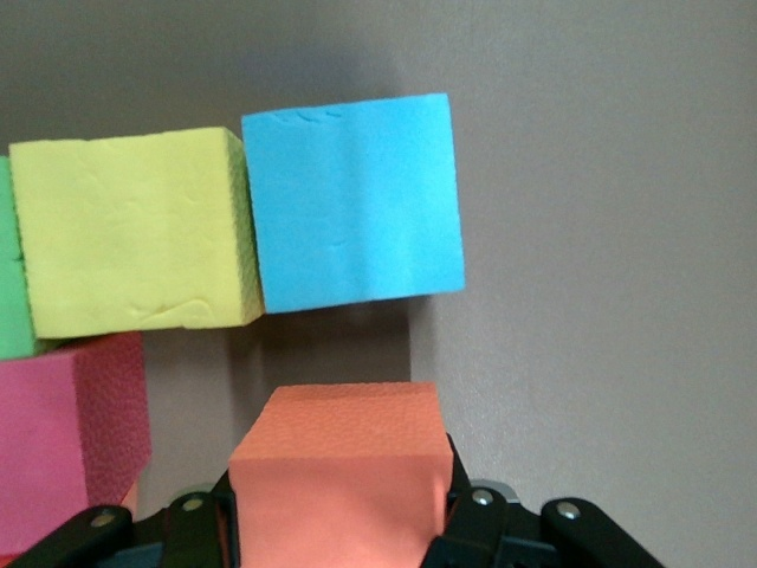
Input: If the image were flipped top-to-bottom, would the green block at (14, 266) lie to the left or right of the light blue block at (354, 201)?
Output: left
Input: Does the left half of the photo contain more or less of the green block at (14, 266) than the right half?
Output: more
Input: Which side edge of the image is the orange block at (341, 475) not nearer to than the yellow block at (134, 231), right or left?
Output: left
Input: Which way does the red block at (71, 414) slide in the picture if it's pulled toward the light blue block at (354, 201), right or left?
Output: right
